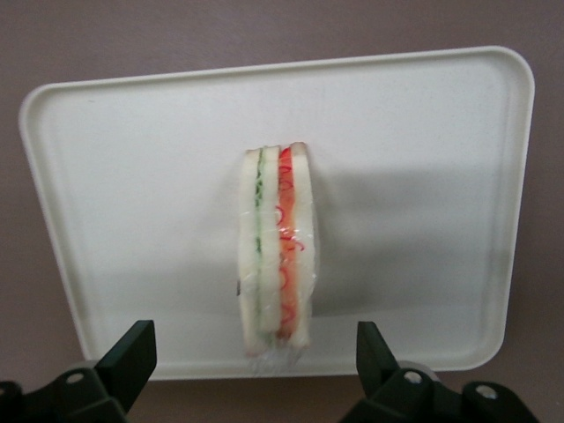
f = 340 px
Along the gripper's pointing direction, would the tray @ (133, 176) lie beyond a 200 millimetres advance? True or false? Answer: false
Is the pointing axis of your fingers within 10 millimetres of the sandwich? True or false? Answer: false
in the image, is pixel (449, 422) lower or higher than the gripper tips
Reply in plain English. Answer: Pixel (449, 422) is lower in the image.
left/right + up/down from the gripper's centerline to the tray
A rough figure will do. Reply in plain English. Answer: The alignment correction needed for the tray in the gripper frame is 110 millimetres to the left and 64 millimetres up.
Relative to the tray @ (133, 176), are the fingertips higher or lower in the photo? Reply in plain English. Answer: The fingertips are lower in the photo.
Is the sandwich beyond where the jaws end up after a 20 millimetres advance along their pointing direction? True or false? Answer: true
